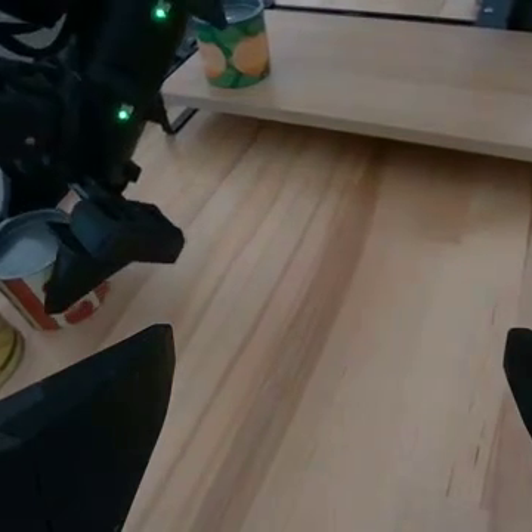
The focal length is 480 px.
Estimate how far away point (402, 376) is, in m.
0.293
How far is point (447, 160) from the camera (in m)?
0.422
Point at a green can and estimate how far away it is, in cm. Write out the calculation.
Location: (234, 46)
Opposite edges: (198, 48), (267, 39)
Size in pixels = √((267 − 198)² + (48 − 39)²) = 70 px
Real size ≈ 6.3 cm
Depth = focal length × real size / size in pixels = 480 × 6.3 / 70 = 43.2 cm
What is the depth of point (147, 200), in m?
0.418
